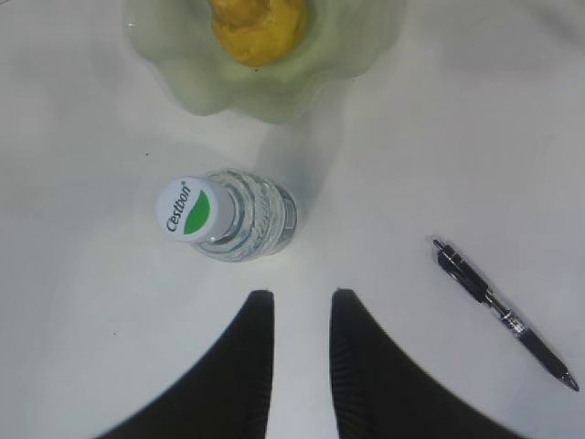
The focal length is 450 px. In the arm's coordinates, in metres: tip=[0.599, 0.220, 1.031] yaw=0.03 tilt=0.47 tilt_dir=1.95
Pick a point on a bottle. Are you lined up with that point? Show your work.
Bottle: pixel (232, 214)
Going straight down, the gripper lands at: (349, 266)
Gap right in the picture ≈ -0.050 m
Gap up in the picture ≈ 0.035 m
Picture right, in the arm's axes = (cos(yaw), sin(yaw)) = (cos(0.03), sin(0.03)) = (1.000, 0.030)
Picture up, in the arm's axes = (-sin(yaw), cos(yaw)) = (-0.030, 1.000)
Move = gap right × picture right + gap up × picture up = -0.050 × (1.000, 0.030) + 0.035 × (-0.030, 1.000) = (-0.051, 0.034) m
Goal = tip + move = (0.599, 0.220) + (-0.051, 0.034) = (0.548, 0.254) m
Length of the move = √((-0.051)² + 0.034²) = 0.061 m
Lined up (within 0.02 m)? 0.061 ≥ 0.02, so no
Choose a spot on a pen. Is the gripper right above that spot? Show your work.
Pen: pixel (452, 262)
Going straight down, the gripper lands at: (349, 266)
Gap right in the picture ≈ 0.079 m
Gap up in the picture ≈ 0.005 m
Picture right, in the arm's axes = (cos(yaw), sin(yaw)) = (cos(0.03), sin(0.03)) = (1.000, 0.030)
Picture up, in the arm's axes = (-sin(yaw), cos(yaw)) = (-0.030, 1.000)
Move = gap right × picture right + gap up × picture up = 0.079 × (1.000, 0.030) + 0.005 × (-0.030, 1.000) = (0.079, 0.007) m
Goal = tip + move = (0.599, 0.220) + (0.079, 0.007) = (0.678, 0.227) m
Length of the move = √(0.079² + 0.007²) = 0.079 m
Lined up (within 0.02 m)? 0.079 ≥ 0.02, so no
